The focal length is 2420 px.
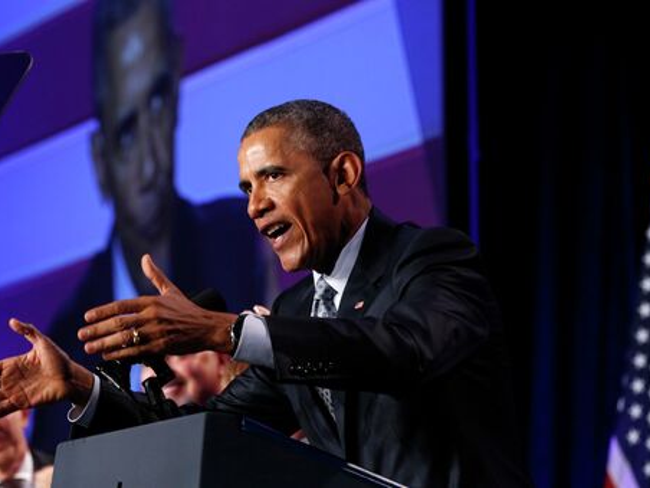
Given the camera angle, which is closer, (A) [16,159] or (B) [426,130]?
(B) [426,130]

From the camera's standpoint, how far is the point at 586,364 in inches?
387

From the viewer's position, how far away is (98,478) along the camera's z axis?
11.6 ft

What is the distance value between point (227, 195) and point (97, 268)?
79 cm

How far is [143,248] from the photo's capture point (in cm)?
882

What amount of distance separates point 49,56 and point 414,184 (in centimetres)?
230

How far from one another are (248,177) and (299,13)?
3.94m

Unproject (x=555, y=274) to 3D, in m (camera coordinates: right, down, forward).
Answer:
(0.95, 0.12, 9.94)

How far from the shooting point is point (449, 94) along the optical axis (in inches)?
328

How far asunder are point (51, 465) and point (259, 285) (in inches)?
41.3

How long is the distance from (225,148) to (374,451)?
4459mm

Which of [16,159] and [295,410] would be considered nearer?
[295,410]

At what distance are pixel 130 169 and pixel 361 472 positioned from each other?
585cm

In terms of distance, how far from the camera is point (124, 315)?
3.25 m

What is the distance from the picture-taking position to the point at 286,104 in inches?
188

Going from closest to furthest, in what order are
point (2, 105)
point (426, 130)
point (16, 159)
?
point (2, 105)
point (426, 130)
point (16, 159)

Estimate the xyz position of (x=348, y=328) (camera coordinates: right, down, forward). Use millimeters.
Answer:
(34, 123, 3509)

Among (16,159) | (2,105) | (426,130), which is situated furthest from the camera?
(16,159)

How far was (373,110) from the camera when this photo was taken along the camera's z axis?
8058 mm

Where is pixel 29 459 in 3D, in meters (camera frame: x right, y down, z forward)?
(-1.07, 0.78, 8.78)

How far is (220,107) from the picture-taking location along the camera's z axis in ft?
28.3

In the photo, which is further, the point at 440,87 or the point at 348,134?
the point at 440,87

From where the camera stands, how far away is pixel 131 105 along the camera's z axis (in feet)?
30.1
